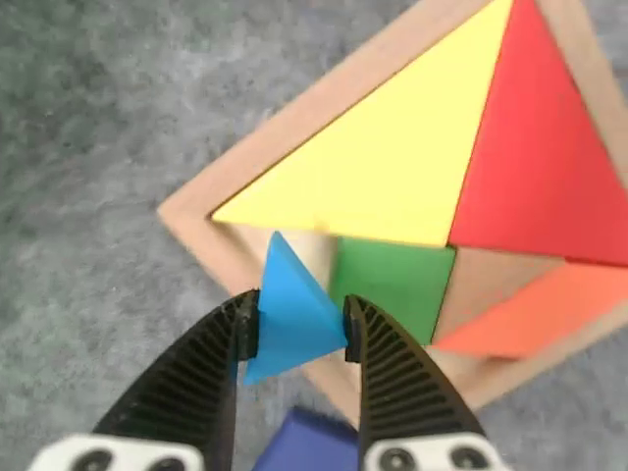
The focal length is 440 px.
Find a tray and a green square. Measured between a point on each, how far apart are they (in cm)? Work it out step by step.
Tray: at (195, 223), depth ≈ 12.8 cm
Green square: at (394, 285), depth ≈ 13.6 cm
Difference in the image plane ≈ 6.2 cm
Depth difference = 13.6 - 12.8 = 0.8 cm
Straight-line distance = sqrt(difference in the image plane^2 + depth difference^2) = sqrt(6.2^2 + 0.8^2) = 6.3 cm
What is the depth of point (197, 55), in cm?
12.1
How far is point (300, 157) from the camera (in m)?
0.122
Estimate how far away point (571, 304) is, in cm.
14.1
